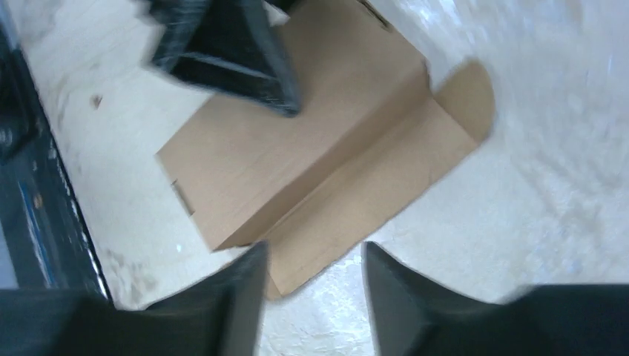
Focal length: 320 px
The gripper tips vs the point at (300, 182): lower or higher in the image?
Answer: lower
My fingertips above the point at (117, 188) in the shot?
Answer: no
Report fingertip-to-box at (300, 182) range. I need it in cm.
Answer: 6.5
